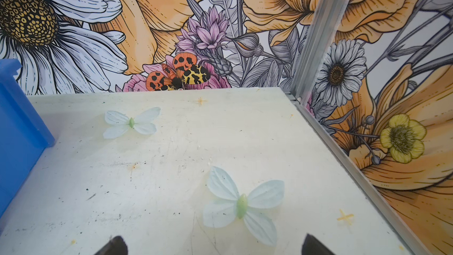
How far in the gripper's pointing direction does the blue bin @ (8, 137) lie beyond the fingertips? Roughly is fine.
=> 5 inches
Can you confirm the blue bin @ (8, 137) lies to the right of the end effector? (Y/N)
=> N
